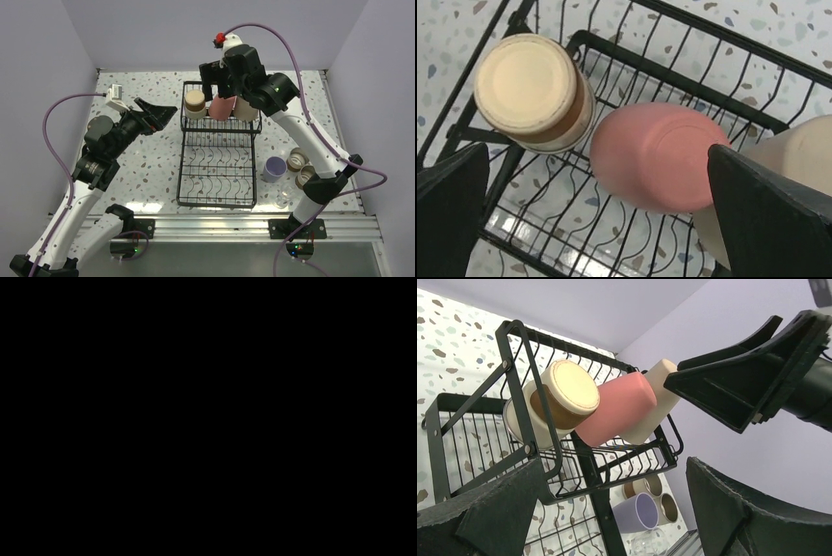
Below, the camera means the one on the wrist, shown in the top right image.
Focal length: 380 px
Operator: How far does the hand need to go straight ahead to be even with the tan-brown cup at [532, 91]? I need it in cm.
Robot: 7.5 cm
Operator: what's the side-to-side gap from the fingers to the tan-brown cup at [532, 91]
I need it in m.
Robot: left: 0.040 m
